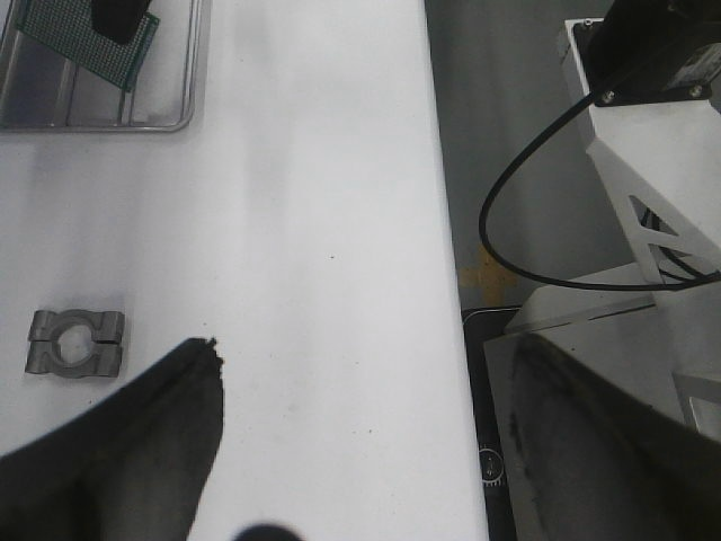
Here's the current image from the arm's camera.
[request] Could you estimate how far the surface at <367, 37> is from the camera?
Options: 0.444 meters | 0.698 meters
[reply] 0.444 meters
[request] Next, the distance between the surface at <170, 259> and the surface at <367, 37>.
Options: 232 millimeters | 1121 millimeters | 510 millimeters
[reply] 232 millimeters
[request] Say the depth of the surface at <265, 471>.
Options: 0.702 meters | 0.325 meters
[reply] 0.325 meters
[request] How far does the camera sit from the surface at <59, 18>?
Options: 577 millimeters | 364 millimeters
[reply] 364 millimeters
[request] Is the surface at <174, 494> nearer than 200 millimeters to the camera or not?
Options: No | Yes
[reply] Yes
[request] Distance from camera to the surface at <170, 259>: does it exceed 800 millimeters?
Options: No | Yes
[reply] No
